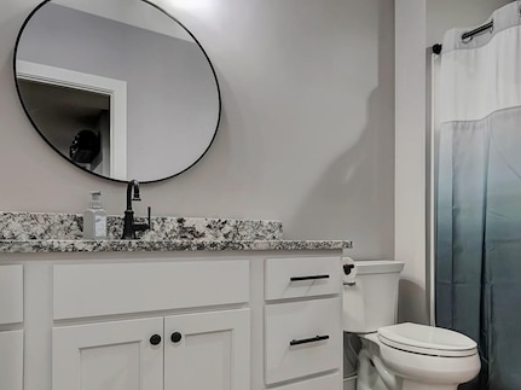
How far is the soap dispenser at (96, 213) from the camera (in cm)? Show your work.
Edge pixels: (95, 192), (95, 240)
True size ≈ 15.5 cm
Size in pixels = 240 - 192 = 48 px
Focal length ≈ 420 px
Depth = focal length * true size / size in pixels = 420 * 15.5 / 48 = 135.6 cm
